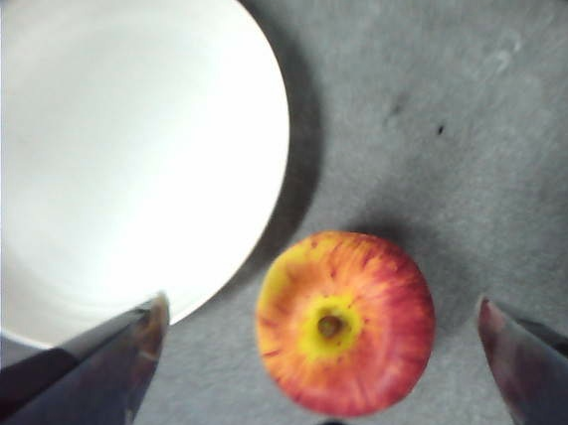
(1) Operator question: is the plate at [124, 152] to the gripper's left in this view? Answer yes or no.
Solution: yes
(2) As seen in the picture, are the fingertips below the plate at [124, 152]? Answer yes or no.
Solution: yes
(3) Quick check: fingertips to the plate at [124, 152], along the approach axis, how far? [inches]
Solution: 5.1 inches
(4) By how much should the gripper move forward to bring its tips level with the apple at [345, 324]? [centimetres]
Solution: 1.9 centimetres
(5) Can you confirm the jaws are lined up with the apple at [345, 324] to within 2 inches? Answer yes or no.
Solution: yes
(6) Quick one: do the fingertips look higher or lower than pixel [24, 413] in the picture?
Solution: higher
